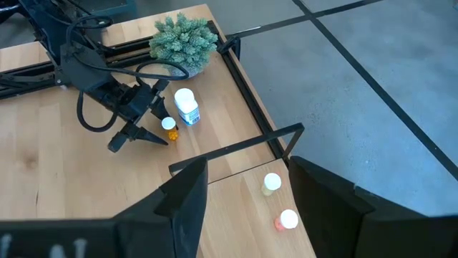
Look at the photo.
Question: In pixel coordinates, is x of the white cap at [288, 217] minus x of the white bottle at [184, 100] positive or negative?
Answer: positive

Question: Suppose a caption reads 'the white bottle at [184, 100] appears on the right side of the white cap at [288, 217]'. Is the caption in error?
Answer: yes

Question: If rows were numbered upward starting from the bottom edge, which of the white bottle at [184, 100] or the white cap at [288, 217] would be in a higher-numbered row?
Answer: the white bottle

